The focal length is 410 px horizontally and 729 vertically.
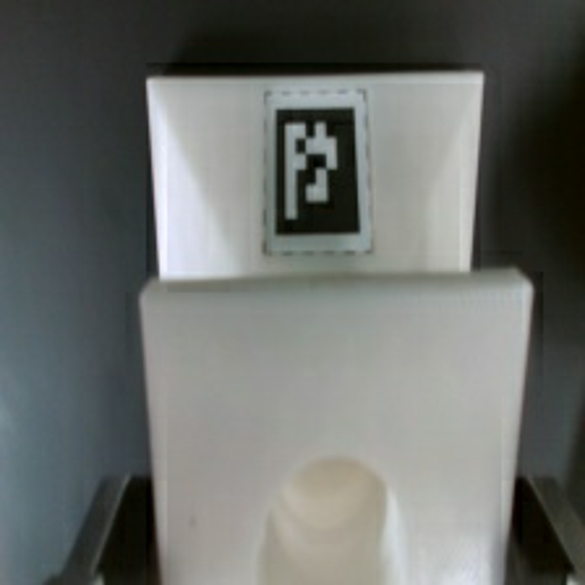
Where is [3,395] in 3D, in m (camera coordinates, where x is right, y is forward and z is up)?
(-0.092, 0.129, -0.019)

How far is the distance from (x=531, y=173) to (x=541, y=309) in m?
0.03

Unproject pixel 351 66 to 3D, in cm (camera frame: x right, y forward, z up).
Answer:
(1.5, 11.5, 3.5)

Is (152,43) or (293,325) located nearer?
(293,325)

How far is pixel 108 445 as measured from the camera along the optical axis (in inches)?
5.22

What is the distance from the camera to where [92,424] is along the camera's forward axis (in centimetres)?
13.1

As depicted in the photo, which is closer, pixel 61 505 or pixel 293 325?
pixel 293 325

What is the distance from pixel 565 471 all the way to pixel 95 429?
0.15 meters

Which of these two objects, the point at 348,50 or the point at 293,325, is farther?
the point at 348,50

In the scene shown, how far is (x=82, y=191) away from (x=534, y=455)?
0.488 ft

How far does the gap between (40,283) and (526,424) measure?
0.504 ft

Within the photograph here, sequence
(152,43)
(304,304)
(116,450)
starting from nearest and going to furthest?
(304,304), (152,43), (116,450)

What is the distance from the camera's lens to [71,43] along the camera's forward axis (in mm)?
112

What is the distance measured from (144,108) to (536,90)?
11.1cm

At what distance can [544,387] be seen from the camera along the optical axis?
0.436 ft

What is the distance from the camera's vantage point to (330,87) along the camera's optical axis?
0.09 meters

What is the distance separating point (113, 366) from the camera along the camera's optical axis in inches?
5.05

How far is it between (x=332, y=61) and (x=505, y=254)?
0.06 m

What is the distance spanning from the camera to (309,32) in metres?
0.11

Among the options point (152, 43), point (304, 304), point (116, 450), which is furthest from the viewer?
point (116, 450)

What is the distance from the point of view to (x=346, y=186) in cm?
8.8

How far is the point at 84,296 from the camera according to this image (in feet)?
0.41

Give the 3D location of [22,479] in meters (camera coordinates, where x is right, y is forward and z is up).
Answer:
(-0.089, 0.134, -0.035)
